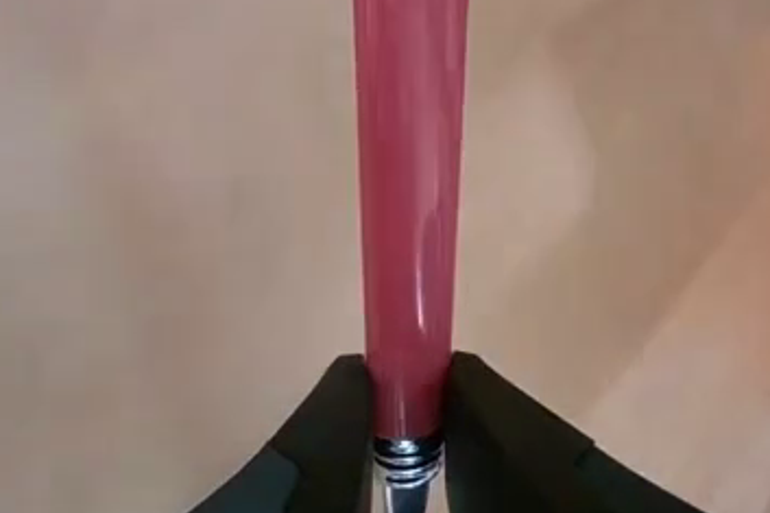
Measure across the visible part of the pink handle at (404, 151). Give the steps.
Real span ≈ 1.2 cm
Edges: (358, 151), (461, 151)
Span in pixels = 461 − 358 = 103 px
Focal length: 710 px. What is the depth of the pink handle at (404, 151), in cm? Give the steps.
Depth = focal length × real span / span in pixels = 710 × 1.2 / 103 = 8.3 cm
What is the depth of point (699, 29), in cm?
24.3
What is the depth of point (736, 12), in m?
0.26
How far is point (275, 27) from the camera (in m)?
0.15
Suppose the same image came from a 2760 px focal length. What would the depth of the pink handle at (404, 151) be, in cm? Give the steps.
Depth = focal length × real span / span in pixels = 2760 × 1.2 / 103 = 32.2 cm
